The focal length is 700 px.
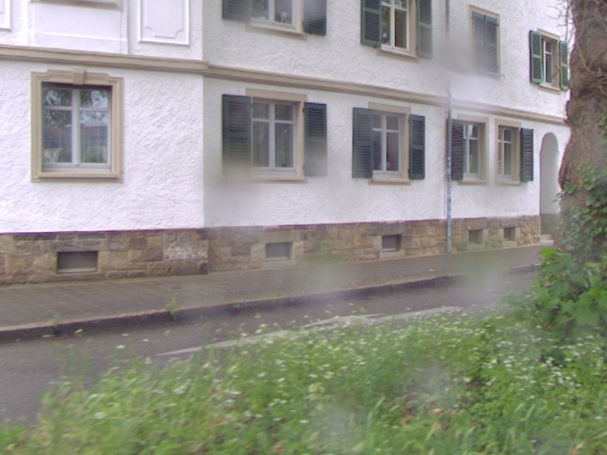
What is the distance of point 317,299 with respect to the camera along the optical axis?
11.2 metres

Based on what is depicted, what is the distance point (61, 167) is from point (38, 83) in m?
1.43

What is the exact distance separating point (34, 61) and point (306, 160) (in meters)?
5.68

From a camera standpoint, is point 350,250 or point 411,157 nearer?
point 350,250

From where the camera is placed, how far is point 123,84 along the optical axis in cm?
1247

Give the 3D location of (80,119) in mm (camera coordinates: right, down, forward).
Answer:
(-3996, -1873, 12555)

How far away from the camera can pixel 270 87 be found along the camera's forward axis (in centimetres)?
1424

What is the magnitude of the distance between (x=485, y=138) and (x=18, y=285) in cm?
1280

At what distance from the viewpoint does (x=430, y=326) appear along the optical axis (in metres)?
17.5

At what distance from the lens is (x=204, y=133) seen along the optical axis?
44.0 ft

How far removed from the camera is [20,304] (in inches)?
383

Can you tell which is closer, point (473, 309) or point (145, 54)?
point (473, 309)

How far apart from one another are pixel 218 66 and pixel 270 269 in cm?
395

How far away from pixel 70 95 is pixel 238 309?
17.2ft

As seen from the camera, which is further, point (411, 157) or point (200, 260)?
point (411, 157)

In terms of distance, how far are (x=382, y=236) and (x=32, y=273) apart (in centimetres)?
778

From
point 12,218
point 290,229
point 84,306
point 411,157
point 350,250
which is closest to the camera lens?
point 84,306

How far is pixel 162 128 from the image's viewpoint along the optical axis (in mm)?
12813

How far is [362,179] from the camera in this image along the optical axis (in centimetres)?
1592

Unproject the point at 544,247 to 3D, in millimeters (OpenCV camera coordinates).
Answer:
(1699, 133, 4928)

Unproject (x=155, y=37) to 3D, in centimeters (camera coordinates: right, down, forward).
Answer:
(-270, -333, 1266)

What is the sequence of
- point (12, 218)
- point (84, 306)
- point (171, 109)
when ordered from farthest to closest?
point (171, 109) > point (12, 218) > point (84, 306)

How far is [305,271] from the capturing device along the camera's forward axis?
13480 millimetres
